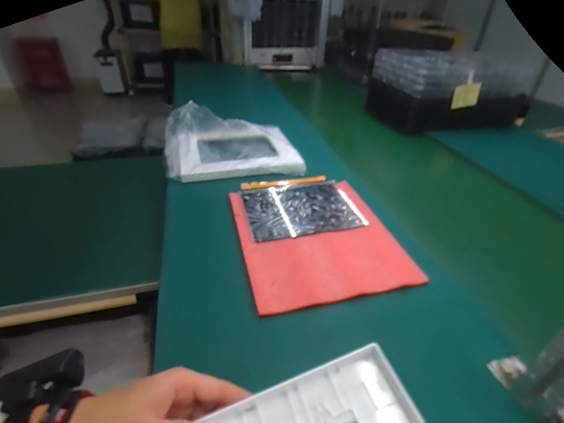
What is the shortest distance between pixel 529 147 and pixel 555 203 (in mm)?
234

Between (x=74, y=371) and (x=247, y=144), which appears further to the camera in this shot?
(x=247, y=144)

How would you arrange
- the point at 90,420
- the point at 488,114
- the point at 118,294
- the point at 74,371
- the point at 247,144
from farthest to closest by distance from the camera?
the point at 488,114 → the point at 247,144 → the point at 118,294 → the point at 74,371 → the point at 90,420

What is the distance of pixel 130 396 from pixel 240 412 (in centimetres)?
9.6

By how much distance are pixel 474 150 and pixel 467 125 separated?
0.111m

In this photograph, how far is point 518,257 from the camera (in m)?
1.281

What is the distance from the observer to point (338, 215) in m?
0.688

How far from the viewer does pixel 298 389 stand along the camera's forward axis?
29.4 centimetres

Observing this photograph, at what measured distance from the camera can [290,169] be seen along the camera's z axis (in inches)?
35.42

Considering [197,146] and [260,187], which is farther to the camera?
[197,146]

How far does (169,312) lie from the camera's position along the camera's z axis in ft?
2.966

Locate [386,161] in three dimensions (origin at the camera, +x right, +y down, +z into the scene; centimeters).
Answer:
(46.4, -22.0, 141.1)

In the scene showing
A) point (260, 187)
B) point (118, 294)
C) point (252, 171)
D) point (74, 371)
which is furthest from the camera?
point (252, 171)

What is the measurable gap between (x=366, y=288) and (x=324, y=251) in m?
0.108

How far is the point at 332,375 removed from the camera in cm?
29.8

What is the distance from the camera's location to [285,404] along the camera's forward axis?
0.939ft

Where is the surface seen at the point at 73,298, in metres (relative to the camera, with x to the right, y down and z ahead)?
(-0.355, 0.149, 0.542)

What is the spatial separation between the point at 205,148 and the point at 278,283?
685 millimetres

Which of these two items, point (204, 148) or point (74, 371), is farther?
point (204, 148)

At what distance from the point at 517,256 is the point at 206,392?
1.421 metres

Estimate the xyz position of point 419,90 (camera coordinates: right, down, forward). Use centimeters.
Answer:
(52.0, -45.9, 120.5)

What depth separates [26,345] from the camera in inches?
31.15

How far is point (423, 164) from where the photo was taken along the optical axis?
1.385 m
